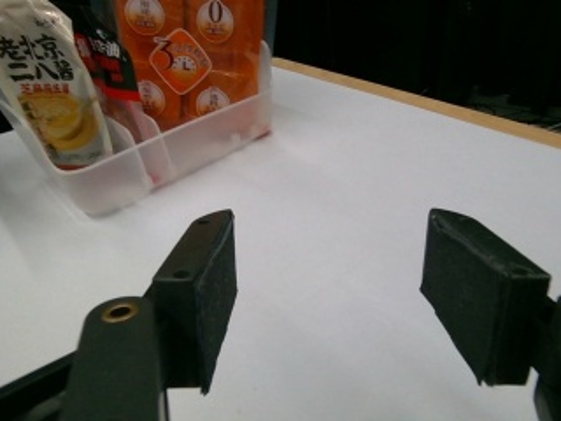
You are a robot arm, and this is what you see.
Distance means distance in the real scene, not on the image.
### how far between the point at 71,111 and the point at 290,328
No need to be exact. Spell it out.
Two hundred thirty-one millimetres.

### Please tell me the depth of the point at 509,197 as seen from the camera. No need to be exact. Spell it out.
Three hundred two millimetres.

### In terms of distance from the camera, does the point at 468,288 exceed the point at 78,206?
No.

